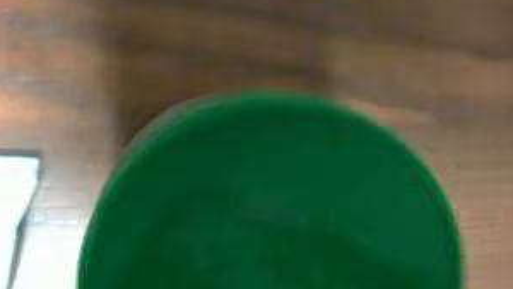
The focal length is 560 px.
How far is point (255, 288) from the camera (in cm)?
9.2
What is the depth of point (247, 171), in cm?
9.0
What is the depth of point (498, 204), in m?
0.188
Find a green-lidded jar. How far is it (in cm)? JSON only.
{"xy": [269, 272], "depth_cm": 9.2}
